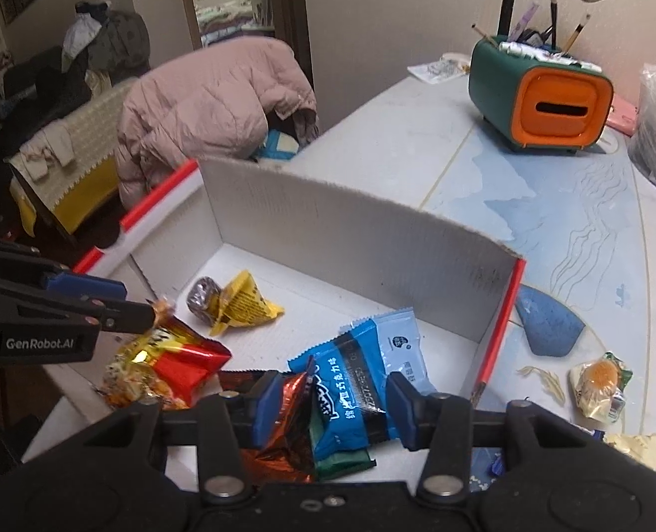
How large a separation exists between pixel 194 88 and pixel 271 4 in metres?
1.958

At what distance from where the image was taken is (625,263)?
12.96 inches

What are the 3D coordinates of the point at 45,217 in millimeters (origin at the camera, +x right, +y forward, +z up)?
(-1240, 1280, 237)

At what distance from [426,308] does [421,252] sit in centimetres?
5.7

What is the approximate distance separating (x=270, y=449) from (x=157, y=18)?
2.018 meters

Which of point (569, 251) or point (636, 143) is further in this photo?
point (636, 143)

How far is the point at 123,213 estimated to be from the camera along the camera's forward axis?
1572 mm

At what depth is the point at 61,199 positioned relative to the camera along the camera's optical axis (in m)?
1.296

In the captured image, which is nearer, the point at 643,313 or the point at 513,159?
the point at 643,313

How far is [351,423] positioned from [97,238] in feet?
5.489

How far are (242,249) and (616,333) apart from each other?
385 millimetres

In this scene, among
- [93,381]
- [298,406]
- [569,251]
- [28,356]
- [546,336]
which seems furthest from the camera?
[569,251]

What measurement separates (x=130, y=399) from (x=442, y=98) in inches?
25.27

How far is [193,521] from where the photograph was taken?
0.045m

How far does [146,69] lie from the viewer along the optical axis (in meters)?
1.510

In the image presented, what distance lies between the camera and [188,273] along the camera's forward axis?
346mm

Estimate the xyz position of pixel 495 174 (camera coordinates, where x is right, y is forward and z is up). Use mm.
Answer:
(216, 439, 122)

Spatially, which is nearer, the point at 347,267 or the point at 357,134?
the point at 347,267

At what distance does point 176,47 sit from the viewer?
5.279ft

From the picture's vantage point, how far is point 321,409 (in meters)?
0.219

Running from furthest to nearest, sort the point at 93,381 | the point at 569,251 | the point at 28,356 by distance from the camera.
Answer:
the point at 569,251, the point at 93,381, the point at 28,356

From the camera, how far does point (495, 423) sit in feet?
0.272

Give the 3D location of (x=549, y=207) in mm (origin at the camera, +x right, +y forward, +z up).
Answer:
(270, 394, 76)
